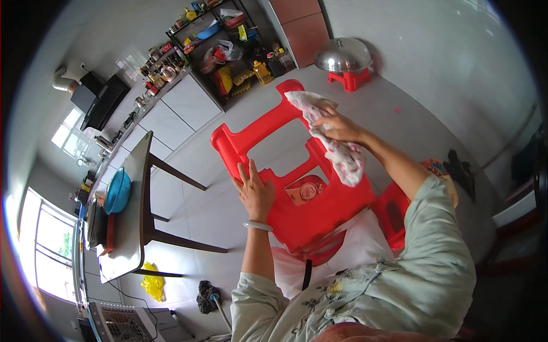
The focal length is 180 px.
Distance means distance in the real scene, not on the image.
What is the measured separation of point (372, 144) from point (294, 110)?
0.233 meters

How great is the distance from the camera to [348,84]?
1.475 m

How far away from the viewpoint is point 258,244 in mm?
367

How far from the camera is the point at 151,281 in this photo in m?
1.312

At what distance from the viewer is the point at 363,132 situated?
357 millimetres

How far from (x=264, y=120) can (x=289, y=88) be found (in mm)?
136

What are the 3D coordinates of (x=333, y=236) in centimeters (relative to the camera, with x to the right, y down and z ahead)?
(17.4, 19.9, 52.6)

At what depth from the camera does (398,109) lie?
1.327 meters

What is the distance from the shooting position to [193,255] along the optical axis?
4.552ft

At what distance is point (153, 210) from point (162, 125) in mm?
1496

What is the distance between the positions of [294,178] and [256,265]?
1.582ft

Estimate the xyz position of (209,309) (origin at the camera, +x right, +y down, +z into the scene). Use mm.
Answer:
(-581, 1117, 1062)

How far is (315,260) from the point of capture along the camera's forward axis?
88.3 centimetres

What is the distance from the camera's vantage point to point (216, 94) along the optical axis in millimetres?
1966

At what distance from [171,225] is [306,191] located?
1.596m

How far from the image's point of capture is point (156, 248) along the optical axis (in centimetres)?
162.7

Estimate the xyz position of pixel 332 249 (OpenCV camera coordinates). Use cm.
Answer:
(28.4, 40.0, 85.4)
